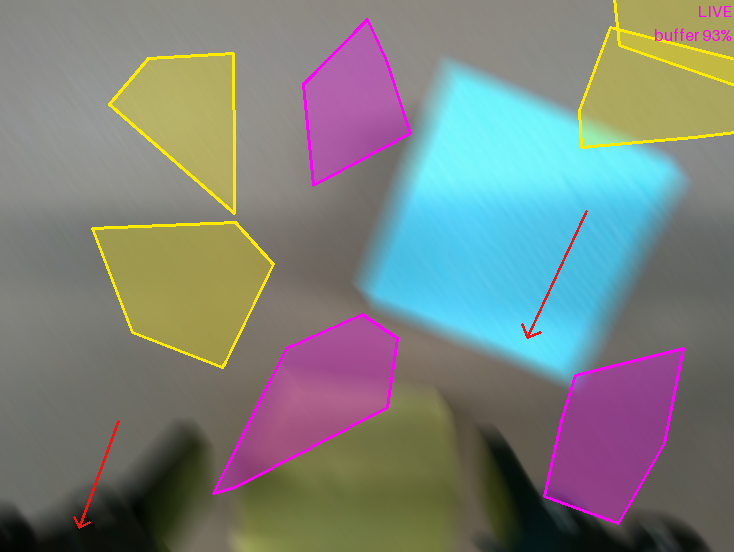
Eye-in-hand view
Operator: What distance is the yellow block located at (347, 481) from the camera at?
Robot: 12 cm.
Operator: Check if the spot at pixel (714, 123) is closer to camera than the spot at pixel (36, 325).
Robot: Yes.
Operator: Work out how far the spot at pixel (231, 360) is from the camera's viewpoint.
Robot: 19 cm.
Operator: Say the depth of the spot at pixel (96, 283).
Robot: 19 cm.
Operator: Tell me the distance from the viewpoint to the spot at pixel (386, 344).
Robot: 18 cm.
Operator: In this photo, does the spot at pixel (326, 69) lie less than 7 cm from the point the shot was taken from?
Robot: No.
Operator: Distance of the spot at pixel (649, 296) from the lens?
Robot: 17 cm.
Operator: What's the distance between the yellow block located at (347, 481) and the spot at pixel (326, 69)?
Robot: 13 cm.
